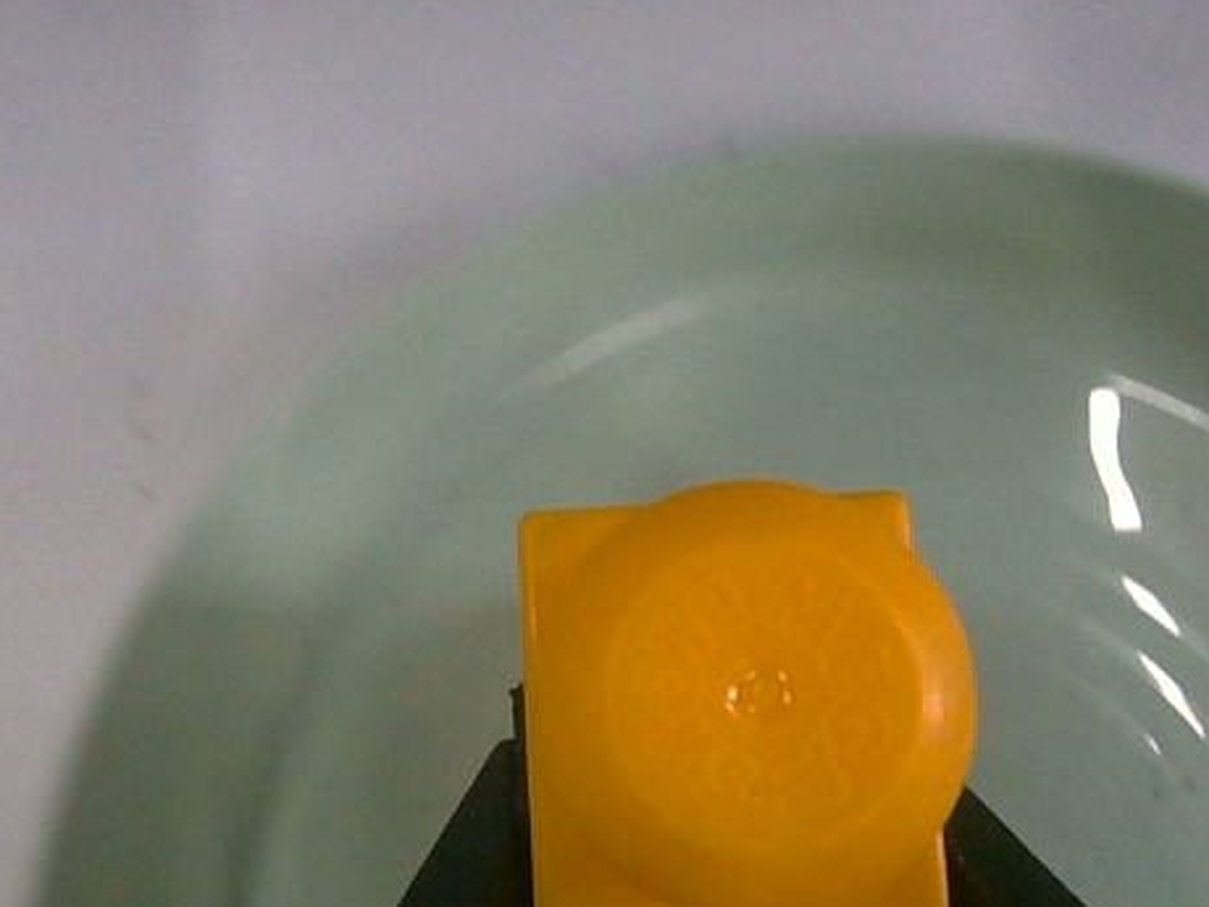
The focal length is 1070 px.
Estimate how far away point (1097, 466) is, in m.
0.136
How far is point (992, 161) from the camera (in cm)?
13.1
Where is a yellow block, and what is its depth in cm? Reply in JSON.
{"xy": [752, 700], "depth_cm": 6.8}
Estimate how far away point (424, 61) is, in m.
0.157
